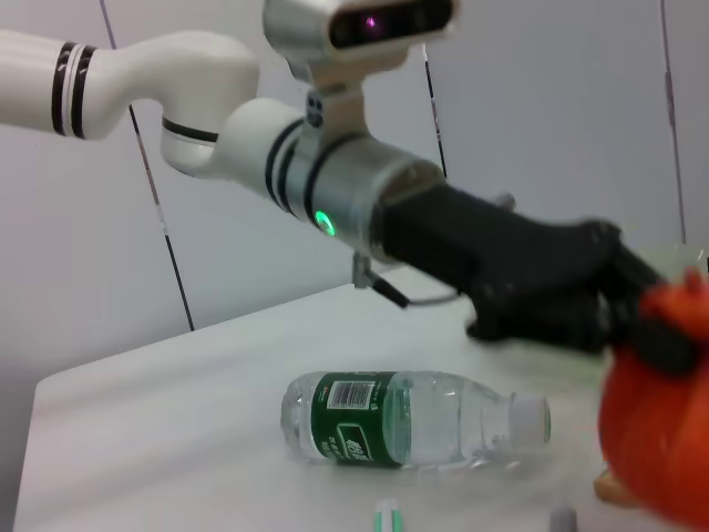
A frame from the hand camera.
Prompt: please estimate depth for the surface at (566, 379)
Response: Looks like 52.4 centimetres.

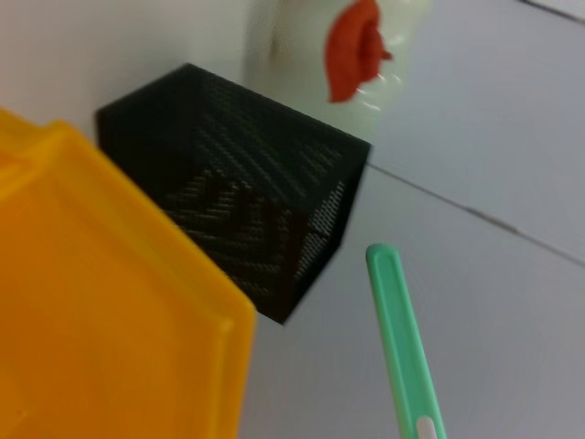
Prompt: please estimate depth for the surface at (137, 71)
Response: Looks like 26.3 centimetres.

